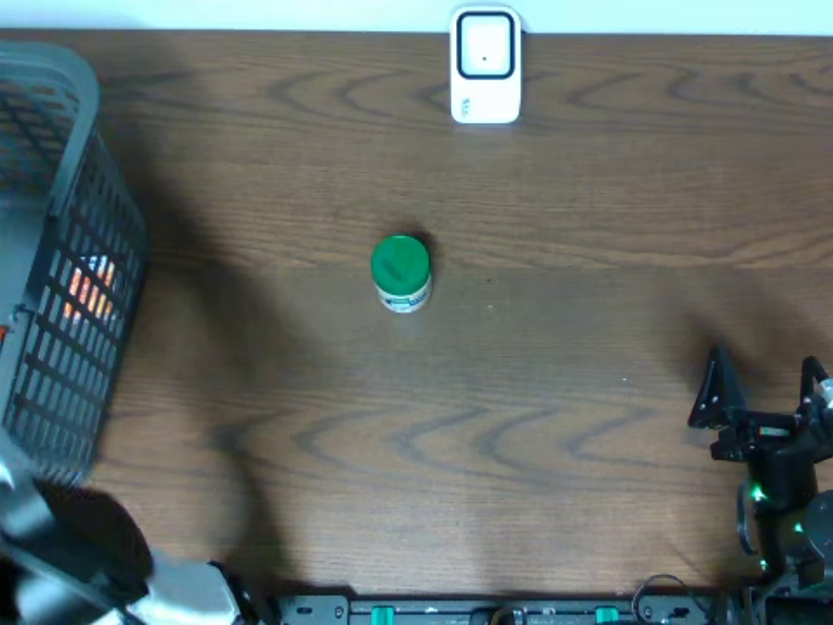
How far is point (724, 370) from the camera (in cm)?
71.9
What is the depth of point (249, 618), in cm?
69.6
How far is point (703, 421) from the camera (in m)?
0.716
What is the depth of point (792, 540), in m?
0.620
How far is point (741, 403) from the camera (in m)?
0.689
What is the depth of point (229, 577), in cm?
71.9
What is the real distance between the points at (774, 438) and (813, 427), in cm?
9.4
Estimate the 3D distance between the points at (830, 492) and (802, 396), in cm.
18.3
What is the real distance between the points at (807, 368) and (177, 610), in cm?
59.8
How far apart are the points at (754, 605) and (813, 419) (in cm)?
20.0
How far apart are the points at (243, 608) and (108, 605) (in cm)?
25.5
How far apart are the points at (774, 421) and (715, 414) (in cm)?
5.0
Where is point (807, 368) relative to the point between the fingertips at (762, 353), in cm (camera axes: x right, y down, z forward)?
4.6, 1.5, 0.7
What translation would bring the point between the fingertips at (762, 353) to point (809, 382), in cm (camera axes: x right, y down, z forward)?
4.8, 2.9, 0.6
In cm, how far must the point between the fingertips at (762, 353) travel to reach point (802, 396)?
6.1
